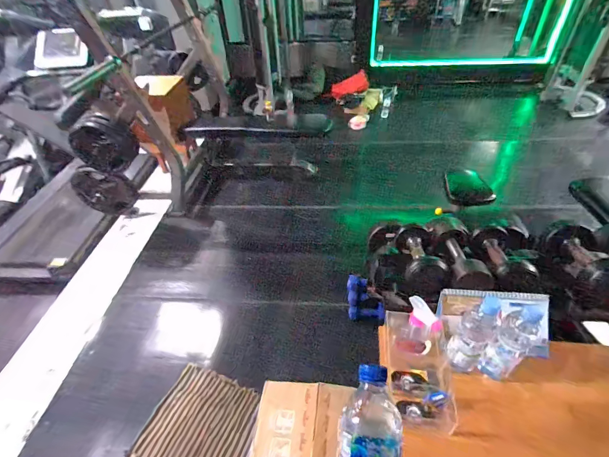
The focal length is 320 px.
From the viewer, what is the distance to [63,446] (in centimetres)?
151.5

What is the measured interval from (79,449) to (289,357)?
3.513 ft

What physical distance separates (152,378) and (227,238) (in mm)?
1147

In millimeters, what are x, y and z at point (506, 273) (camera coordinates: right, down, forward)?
(498, 110, 802)

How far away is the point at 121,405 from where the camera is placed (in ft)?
5.476

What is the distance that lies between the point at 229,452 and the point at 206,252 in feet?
4.368

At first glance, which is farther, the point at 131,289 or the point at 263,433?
the point at 131,289

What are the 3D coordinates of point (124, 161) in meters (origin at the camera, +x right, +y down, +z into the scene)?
(-1.257, -0.465, 2.264)

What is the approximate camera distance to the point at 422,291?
84.3 centimetres

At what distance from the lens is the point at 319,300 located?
186.0cm

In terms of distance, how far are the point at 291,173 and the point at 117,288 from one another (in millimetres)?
1558

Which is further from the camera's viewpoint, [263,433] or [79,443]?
[79,443]

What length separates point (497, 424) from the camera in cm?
71.9

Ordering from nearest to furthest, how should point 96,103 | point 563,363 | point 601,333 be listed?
point 563,363 → point 601,333 → point 96,103

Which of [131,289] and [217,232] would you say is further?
[217,232]

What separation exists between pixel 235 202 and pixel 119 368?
4.781ft

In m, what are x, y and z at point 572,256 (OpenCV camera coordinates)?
(0.766, 0.080, 0.931)

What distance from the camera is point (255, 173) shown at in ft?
9.220

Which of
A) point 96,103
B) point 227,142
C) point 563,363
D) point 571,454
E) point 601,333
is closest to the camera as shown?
point 571,454

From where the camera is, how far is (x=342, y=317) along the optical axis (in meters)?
1.776

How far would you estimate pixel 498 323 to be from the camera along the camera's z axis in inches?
25.32

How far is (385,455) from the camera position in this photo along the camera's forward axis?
0.324 metres

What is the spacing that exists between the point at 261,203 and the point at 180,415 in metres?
1.600
